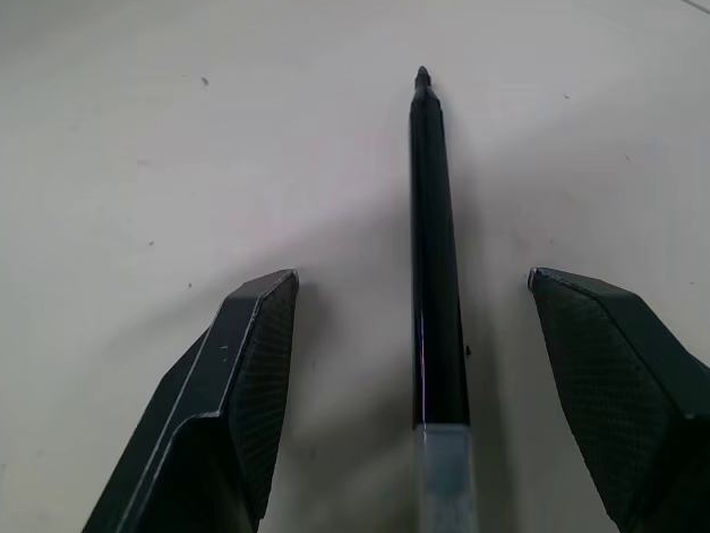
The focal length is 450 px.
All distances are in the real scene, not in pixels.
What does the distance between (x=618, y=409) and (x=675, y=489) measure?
12mm

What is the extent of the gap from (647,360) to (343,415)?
0.186ft

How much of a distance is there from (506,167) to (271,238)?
6.4 centimetres

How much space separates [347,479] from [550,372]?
49 millimetres

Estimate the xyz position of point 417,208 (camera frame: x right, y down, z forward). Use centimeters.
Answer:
(1.5, -1.4, 10.7)

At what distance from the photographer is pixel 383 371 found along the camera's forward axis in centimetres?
9.8

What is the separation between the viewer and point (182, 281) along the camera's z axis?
4.25 inches

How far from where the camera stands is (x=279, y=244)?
11.1 centimetres

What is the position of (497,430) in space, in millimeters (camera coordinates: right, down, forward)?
(29, 34, 92)

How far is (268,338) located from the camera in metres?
0.08

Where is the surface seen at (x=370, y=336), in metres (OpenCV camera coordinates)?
(0.004, 0.016, 0.101)

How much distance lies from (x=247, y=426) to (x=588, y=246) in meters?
0.09

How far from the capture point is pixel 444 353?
86 millimetres

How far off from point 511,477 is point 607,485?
2.1 centimetres

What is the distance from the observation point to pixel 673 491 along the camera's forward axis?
0.06m

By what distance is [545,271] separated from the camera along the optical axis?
0.302 feet

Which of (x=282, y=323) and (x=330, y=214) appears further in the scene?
(x=330, y=214)

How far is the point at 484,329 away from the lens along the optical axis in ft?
0.33

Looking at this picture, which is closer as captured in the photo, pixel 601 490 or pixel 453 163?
pixel 601 490

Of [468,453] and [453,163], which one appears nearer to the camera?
[468,453]

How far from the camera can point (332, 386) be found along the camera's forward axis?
0.10m
